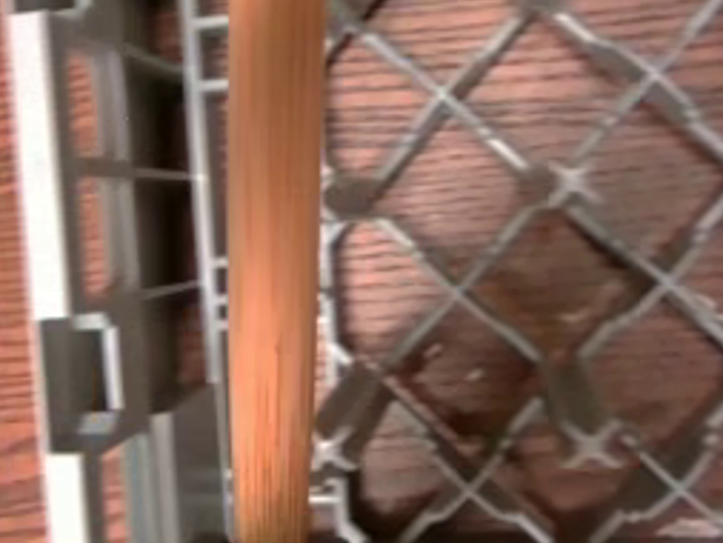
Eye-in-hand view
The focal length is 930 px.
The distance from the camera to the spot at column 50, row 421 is 19.4 centimeters.
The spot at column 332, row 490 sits 27.4 centimeters from the camera.
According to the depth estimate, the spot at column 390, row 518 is 28.3 centimeters from the camera.
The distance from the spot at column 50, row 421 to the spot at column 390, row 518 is 12.3 centimeters.
